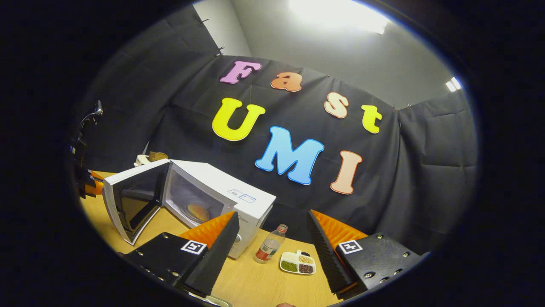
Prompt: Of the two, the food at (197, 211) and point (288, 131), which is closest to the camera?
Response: The food at (197, 211).

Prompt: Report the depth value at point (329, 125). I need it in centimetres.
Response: 81.0 centimetres.

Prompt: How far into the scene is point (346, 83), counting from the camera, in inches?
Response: 33.9 inches.

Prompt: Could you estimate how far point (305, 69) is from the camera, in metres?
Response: 0.920 metres.

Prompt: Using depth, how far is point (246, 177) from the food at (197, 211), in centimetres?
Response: 40.0 centimetres.

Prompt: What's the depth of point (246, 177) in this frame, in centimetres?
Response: 81.8 centimetres.

